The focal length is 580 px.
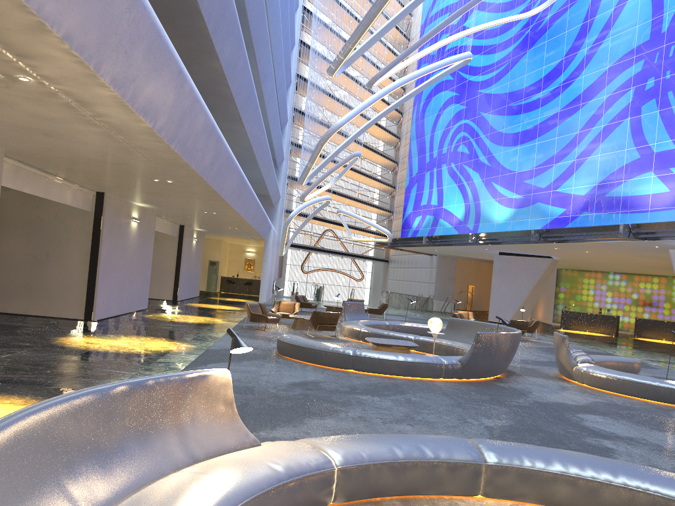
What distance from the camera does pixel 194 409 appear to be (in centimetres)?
428

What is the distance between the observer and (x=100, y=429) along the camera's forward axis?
347 centimetres

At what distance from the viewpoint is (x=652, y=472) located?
482 centimetres

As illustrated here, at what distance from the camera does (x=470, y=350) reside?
11.2m

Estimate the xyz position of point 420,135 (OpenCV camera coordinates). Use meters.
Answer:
(5.77, -9.60, 40.74)

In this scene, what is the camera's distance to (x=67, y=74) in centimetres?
550

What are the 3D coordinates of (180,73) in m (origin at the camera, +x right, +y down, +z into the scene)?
(-1.97, -2.50, 7.30)

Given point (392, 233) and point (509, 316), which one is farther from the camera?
point (392, 233)

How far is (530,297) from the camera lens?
109 feet

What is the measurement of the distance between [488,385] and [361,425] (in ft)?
15.3

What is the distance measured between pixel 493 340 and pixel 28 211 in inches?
482

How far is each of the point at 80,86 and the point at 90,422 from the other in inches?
153

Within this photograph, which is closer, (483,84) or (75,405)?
(75,405)

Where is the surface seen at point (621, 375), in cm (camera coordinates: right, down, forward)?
(553, 201, 1139)

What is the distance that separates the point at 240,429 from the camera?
4.57 metres

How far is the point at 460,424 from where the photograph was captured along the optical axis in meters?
7.71

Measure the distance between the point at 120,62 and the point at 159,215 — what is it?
56.1ft

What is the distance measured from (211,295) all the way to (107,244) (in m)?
18.2

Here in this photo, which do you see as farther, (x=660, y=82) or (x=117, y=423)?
(x=660, y=82)

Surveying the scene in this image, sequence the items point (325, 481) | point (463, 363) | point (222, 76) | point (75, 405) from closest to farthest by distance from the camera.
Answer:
point (75, 405) → point (325, 481) → point (463, 363) → point (222, 76)

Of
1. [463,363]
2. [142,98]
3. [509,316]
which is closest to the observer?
[142,98]

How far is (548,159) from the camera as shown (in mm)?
28174

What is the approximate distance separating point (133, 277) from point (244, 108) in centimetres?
665
